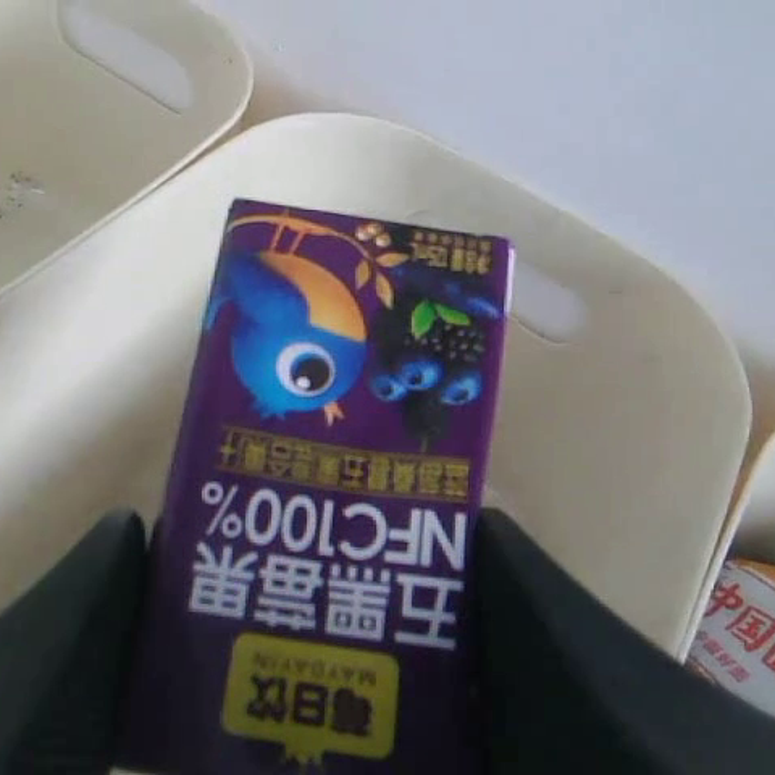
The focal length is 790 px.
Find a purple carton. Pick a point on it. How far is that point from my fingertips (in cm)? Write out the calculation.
Where the fingertips would meet: pixel (304, 564), depth ≈ 12.0 cm
Purple carton: pixel (305, 641), depth ≈ 8.8 cm
Forward = object depth - fingertip depth = 8.8 - 12.0 = -3.2 cm
Right of the fingertips ≈ 0.0 cm
Down from the fingertips ≈ 0.0 cm
Straight-line distance = sqrt(forward^2 + right^2 + down^2) = sqrt((-3.2)^2 + 0.0^2 + 0.0^2) = 3.2 cm
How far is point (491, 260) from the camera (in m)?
0.111
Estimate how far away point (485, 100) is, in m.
0.265
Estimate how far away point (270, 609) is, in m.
0.087
